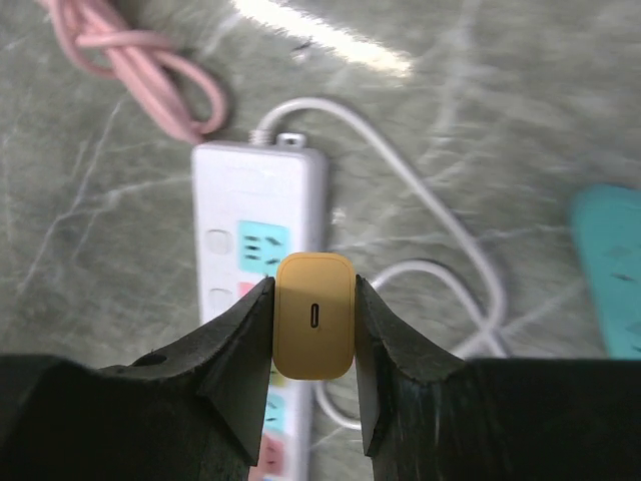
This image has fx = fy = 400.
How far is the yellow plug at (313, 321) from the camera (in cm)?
13.7
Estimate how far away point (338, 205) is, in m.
0.255
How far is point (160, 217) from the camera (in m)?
0.299
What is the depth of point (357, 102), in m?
0.232
